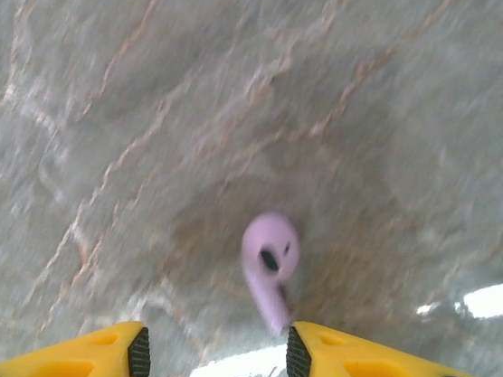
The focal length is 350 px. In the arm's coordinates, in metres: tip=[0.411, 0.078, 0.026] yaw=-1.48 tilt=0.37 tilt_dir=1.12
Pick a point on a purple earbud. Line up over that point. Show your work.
Purple earbud: at (270, 248)
Going straight down, the gripper lands at: (228, 318)
Error right in the image ≈ 0.012 m
Error up in the image ≈ 0.025 m
Image right, in the arm's axes = (cos(yaw), sin(yaw)) = (cos(-1.48), sin(-1.48)) = (0.091, -0.996)
Image up, in the arm's axes = (-sin(yaw), cos(yaw)) = (0.996, 0.091)
Move = error right × image right + error up × image up = 0.012 × (0.091, -0.996) + 0.025 × (0.996, 0.091) = (0.026, -0.010) m
Target = tip + move = (0.411, 0.078) + (0.026, -0.010) = (0.437, 0.068) m
Distance to move = √(0.026² + (-0.010)²) = 0.028 m
Already lined up (within 0.02 m)? 0.028 ≥ 0.02, so no
